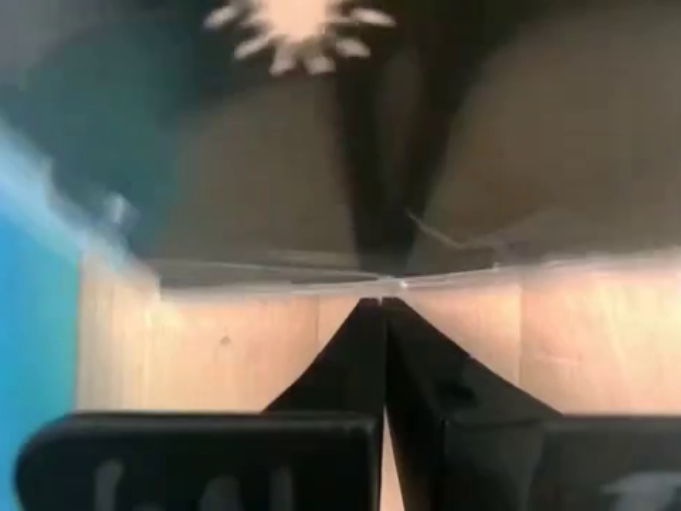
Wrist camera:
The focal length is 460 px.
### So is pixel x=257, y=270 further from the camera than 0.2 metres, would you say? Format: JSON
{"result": false}

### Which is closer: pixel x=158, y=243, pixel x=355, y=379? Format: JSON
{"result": "pixel x=355, y=379"}

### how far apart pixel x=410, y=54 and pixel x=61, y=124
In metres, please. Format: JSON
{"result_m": 0.101}

